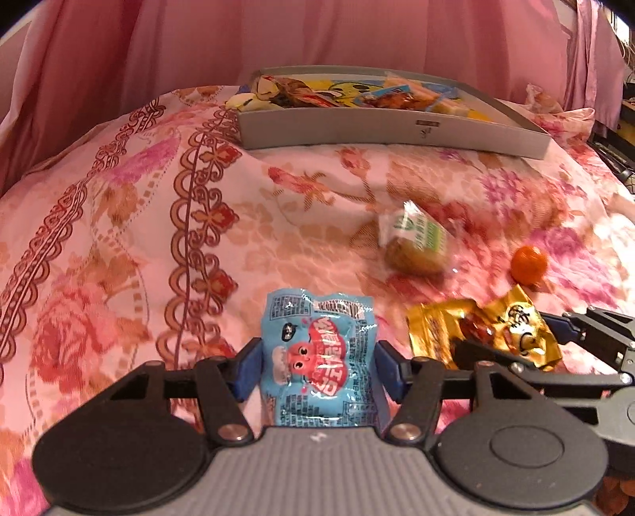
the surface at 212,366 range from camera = 9.4 centimetres
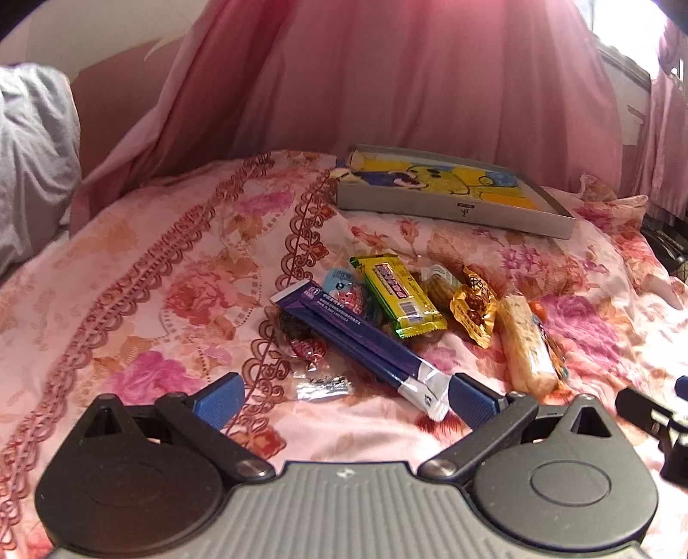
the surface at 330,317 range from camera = 27.1 centimetres
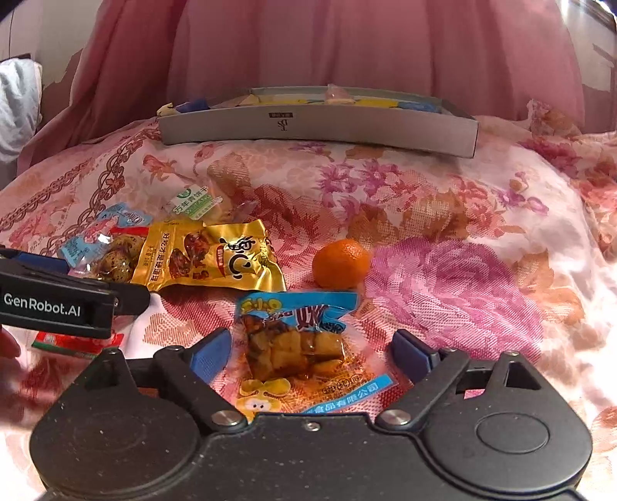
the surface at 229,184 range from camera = 23.1 centimetres
